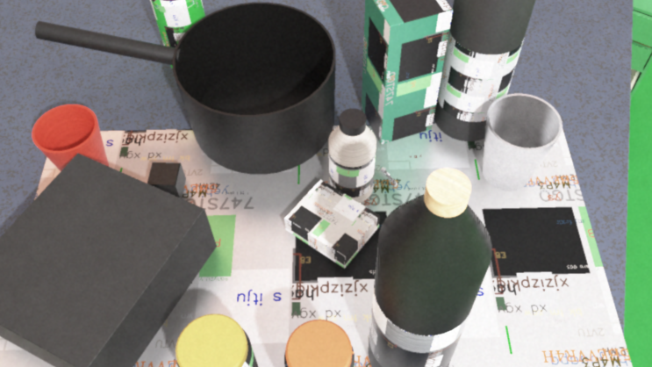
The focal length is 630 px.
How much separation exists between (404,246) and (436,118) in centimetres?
42.8

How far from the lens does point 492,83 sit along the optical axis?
0.757 m

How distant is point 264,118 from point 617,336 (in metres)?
0.459

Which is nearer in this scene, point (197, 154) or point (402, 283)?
point (402, 283)

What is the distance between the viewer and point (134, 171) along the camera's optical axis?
82.7 centimetres

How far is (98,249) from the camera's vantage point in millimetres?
665

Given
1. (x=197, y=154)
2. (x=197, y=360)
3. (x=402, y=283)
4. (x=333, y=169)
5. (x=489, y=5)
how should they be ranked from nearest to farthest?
(x=402, y=283) < (x=197, y=360) < (x=489, y=5) < (x=333, y=169) < (x=197, y=154)

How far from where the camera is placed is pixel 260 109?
88.0cm

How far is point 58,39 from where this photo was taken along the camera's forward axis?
0.782 meters

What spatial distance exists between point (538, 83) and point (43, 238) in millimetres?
675

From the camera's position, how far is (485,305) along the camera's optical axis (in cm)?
70.8

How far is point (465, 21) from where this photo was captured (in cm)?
70.0

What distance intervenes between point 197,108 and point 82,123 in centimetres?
16.4

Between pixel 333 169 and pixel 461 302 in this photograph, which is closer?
pixel 461 302

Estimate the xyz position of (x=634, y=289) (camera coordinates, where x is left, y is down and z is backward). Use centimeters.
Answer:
(-84.9, 29.2, -173.0)

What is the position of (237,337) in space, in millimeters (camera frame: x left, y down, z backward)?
(79, 138, -570)

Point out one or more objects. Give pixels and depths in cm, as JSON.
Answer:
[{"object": "box", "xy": [332, 223], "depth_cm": 74.3}, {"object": "bottle", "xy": [352, 155], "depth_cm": 71.5}, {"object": "pot", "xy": [242, 80], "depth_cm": 91.3}]

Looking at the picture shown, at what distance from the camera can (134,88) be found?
36.03 inches
